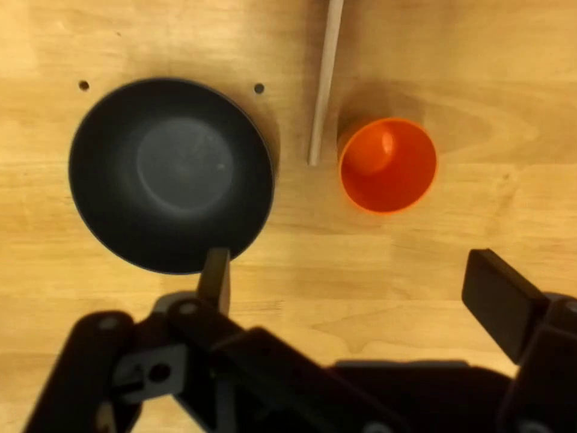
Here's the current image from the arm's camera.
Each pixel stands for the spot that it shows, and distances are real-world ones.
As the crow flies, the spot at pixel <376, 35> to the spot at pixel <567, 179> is 24.0 centimetres.
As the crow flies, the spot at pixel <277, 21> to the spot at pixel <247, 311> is 30.0 centimetres.
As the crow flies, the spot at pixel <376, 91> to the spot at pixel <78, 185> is 28.1 centimetres.
